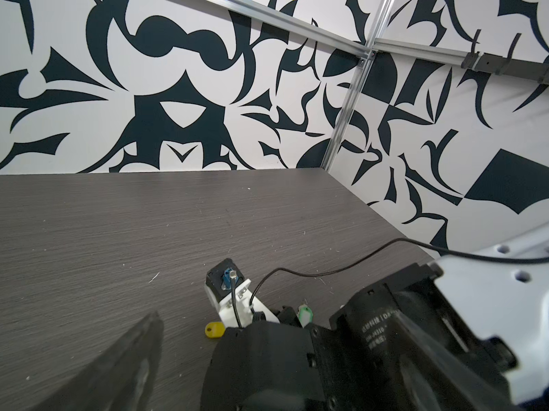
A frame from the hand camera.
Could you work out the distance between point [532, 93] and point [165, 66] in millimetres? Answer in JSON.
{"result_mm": 840}
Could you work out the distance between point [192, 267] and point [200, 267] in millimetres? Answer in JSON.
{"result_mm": 15}
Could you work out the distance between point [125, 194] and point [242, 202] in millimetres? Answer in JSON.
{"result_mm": 278}
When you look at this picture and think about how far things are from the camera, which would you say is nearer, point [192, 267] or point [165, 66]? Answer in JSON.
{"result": "point [192, 267]"}
